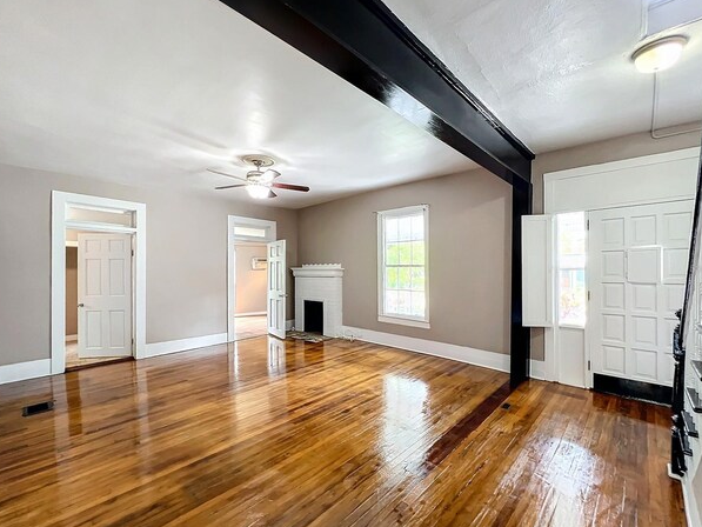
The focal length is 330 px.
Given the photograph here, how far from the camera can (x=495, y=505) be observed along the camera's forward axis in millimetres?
1859

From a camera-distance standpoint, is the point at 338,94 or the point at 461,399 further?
the point at 461,399

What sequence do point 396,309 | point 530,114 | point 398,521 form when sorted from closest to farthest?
point 398,521
point 530,114
point 396,309

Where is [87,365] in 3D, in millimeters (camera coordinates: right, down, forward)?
(-3791, 1471, 4778)

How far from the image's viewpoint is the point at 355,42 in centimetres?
159

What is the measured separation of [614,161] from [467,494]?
3.56m

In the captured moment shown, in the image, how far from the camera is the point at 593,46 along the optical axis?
2.01 m

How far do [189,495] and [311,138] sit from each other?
3.05 m

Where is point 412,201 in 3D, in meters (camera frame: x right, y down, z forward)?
(1.01, -1.00, 5.28)

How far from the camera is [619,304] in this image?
3.39 metres

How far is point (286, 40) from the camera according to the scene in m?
1.56

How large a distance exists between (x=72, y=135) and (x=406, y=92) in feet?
10.9

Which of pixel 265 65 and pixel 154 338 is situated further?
pixel 154 338

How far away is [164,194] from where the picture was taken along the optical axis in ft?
17.9

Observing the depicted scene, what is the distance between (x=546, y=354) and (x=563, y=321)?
1.47ft

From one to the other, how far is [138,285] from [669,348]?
6764 millimetres

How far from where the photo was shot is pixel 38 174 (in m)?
4.37

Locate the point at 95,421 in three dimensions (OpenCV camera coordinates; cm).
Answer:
(-233, 145, 302)

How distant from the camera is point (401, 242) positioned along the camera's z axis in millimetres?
5528

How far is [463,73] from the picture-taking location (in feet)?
7.45

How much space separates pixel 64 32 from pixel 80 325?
4.80 metres

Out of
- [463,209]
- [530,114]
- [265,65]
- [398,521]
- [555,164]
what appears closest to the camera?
[398,521]
